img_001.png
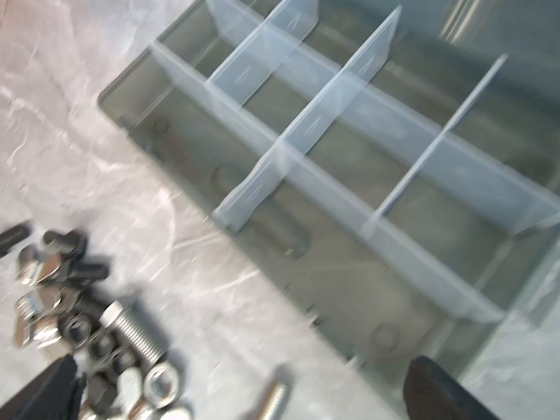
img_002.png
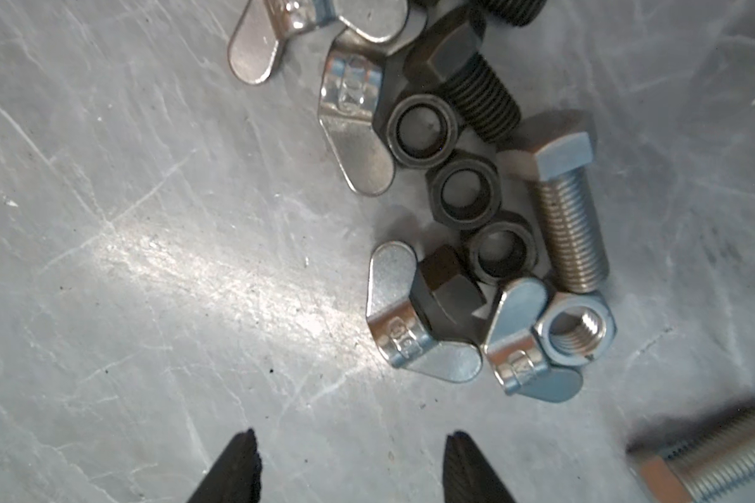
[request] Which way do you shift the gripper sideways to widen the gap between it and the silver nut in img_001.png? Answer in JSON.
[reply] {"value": "right"}
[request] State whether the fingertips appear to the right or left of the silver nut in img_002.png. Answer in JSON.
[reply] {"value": "left"}
